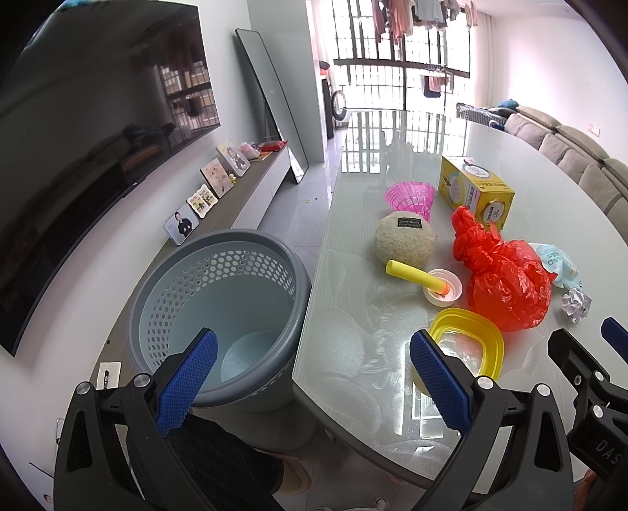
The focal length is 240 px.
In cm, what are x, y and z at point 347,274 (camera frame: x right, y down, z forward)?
(3.4, 1.2, 24.9)

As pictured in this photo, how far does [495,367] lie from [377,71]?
4148 millimetres

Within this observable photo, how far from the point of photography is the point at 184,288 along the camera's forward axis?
1.221ft

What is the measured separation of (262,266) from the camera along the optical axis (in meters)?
0.387

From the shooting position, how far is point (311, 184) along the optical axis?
6.502 feet

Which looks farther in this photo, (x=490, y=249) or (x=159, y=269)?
(x=159, y=269)

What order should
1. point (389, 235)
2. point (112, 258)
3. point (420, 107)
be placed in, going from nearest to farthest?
1. point (389, 235)
2. point (112, 258)
3. point (420, 107)

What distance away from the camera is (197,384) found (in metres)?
0.085

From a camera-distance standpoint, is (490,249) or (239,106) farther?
(239,106)

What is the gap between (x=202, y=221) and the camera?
1.039 m

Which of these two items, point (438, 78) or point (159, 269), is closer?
point (159, 269)

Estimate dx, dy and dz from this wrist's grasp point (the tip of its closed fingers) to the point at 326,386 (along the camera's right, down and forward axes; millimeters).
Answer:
(10, 61, 39)

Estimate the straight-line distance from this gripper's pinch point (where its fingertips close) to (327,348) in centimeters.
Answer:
7.4

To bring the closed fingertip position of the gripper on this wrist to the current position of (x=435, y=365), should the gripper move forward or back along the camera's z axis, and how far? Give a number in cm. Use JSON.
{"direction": "back", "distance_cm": 4.8}

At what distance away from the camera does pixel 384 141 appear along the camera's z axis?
1.824 ft

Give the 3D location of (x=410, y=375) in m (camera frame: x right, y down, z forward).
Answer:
(0.076, 0.089, 0.165)

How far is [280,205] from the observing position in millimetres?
1784

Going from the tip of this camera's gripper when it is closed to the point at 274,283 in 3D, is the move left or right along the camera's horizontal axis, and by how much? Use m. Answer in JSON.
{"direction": "left", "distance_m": 0.066}

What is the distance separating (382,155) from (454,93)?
3845 mm

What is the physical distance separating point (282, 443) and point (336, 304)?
1.101ft

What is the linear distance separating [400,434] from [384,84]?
4.193 meters

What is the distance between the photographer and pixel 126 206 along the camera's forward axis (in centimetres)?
70.2

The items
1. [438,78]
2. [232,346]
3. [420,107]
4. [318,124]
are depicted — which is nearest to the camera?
[232,346]

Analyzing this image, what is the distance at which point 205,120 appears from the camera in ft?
3.299

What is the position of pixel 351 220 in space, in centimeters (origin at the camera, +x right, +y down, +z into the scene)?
(4.9, -5.7, 31.5)

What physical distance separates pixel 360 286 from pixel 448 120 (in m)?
1.013

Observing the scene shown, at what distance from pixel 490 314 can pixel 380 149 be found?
0.468 metres
